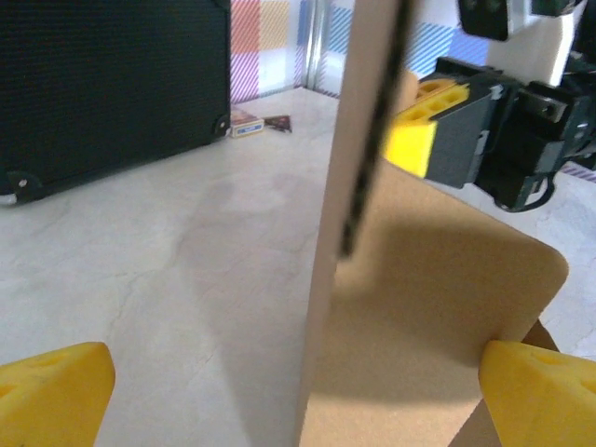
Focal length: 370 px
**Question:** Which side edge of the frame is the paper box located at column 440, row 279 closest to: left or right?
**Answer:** right

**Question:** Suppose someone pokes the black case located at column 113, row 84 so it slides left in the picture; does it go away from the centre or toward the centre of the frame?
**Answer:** away from the centre

